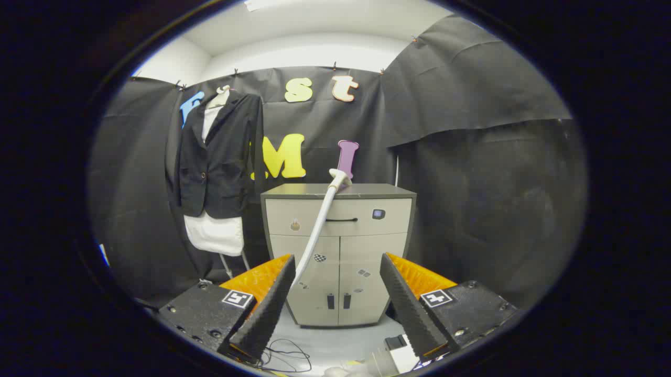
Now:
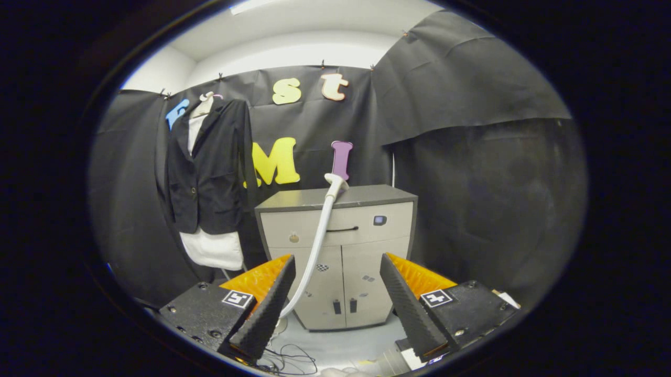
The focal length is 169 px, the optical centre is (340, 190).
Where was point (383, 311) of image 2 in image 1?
[376, 310]
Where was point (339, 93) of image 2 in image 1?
[349, 94]
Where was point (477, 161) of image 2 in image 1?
[476, 162]
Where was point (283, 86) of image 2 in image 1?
[295, 85]
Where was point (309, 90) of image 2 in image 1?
[320, 90]
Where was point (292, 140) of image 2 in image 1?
[301, 137]
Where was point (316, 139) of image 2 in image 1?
[324, 137]
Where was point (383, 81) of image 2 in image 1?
[392, 85]
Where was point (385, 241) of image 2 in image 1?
[382, 235]
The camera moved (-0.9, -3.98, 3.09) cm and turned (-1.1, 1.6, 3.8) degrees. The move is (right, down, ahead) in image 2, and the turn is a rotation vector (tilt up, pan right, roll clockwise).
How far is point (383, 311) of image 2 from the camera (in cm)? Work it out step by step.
Same point in image 1: (376, 310)
Lens distortion: too large to triangulate
Depth ~ 61.0 cm
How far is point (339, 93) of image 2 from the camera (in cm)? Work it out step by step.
Same point in image 1: (349, 94)
Lens distortion: too large to triangulate
Depth ~ 98.6 cm
